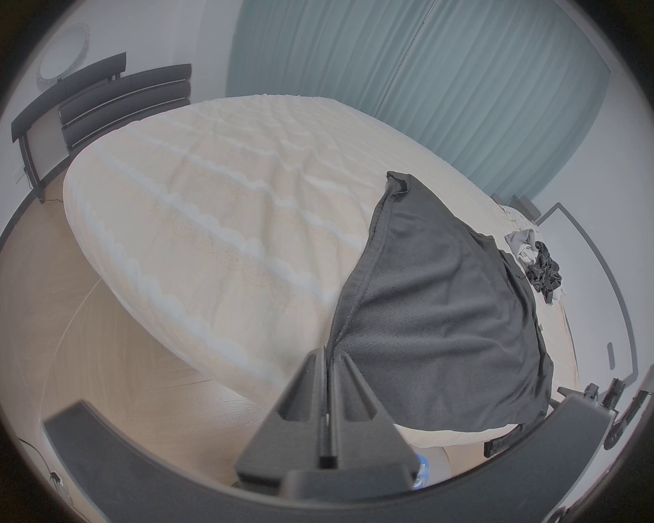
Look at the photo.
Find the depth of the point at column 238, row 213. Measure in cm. About 16.3 cm
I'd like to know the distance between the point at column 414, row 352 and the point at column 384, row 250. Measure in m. About 0.107 m
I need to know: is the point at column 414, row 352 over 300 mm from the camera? Nope
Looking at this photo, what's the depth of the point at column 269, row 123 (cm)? About 33.1 cm
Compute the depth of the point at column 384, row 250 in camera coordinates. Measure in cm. About 18.8 cm
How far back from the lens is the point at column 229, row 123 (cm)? About 28.1 cm
